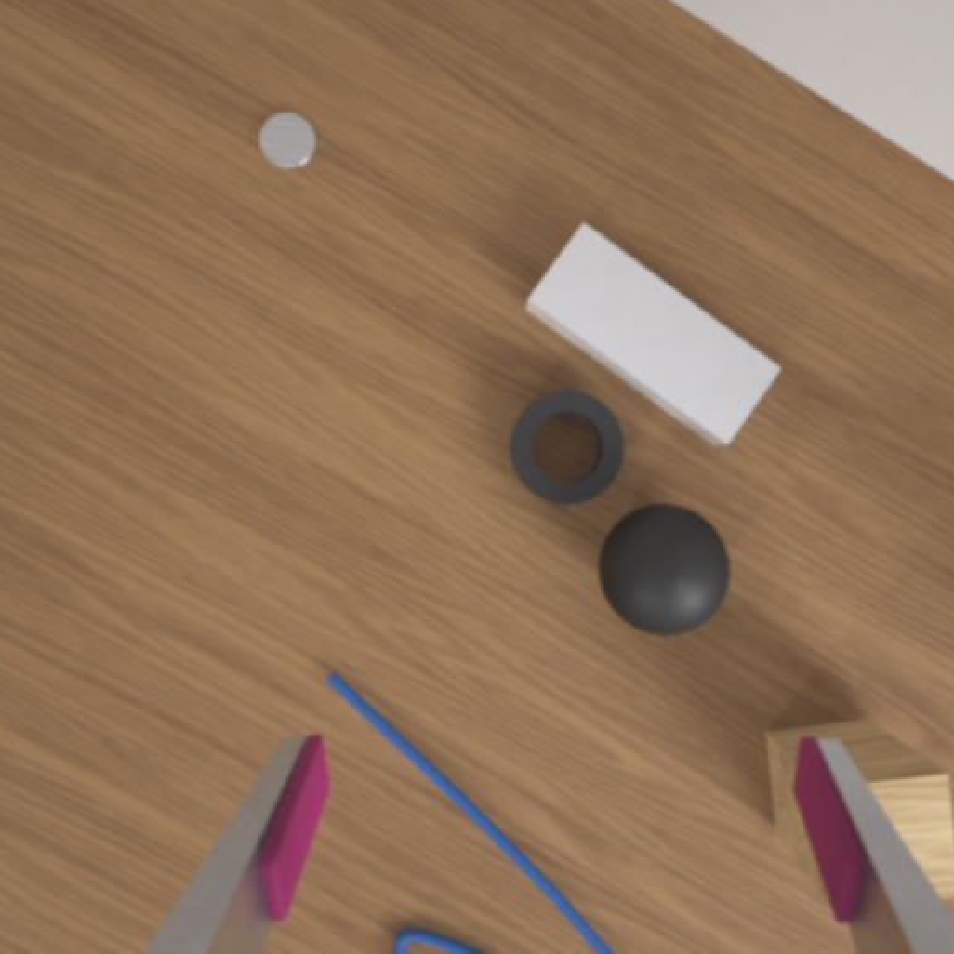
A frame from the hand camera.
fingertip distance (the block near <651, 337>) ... 26.0cm
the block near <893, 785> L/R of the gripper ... right
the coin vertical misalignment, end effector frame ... up by 7.4cm
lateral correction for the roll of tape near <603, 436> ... right
